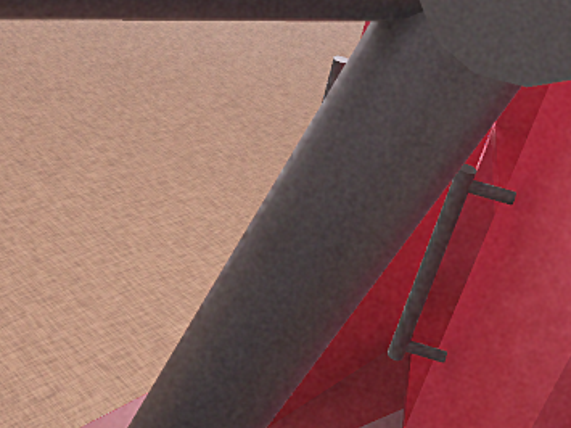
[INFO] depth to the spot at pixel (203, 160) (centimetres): 238.4
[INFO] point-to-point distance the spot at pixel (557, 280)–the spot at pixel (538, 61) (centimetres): 14.7
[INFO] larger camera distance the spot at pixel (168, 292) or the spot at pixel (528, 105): spot at pixel (168, 292)
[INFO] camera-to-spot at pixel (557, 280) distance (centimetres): 33.1
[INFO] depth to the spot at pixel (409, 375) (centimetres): 75.6
